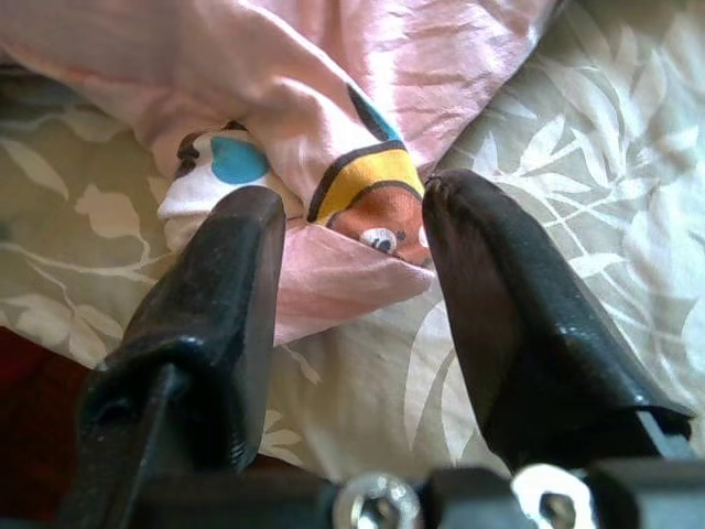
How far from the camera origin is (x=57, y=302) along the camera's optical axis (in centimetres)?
23.5

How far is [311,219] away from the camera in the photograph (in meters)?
0.162

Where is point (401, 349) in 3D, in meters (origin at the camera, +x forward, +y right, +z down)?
(0.198, 0.024, 0.041)

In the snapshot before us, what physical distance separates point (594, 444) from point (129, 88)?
0.212 m

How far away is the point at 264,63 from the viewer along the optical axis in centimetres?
16.3

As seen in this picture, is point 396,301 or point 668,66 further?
point 668,66

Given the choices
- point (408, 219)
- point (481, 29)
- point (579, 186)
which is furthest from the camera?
point (579, 186)

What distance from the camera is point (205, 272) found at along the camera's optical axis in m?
0.063

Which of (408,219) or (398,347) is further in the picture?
(398,347)

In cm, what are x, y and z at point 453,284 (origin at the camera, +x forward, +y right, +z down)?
(9.0, 2.2, 0.5)

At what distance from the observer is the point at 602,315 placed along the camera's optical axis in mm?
61

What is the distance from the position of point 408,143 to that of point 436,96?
0.082 ft

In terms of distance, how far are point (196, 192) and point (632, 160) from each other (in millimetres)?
204

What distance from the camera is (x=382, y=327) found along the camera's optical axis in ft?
0.654

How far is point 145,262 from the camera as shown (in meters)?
0.216

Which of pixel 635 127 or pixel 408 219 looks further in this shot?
pixel 635 127

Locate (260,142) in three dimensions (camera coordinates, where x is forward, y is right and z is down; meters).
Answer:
(0.177, -0.035, -0.047)

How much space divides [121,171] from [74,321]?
8.5cm

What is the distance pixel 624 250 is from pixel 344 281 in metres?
0.135

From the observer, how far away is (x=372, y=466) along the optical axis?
0.209 metres

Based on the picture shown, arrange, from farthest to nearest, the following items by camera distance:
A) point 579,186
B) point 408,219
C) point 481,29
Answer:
1. point 579,186
2. point 481,29
3. point 408,219

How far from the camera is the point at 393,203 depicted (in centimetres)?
15.2

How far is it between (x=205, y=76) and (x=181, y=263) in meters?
0.135
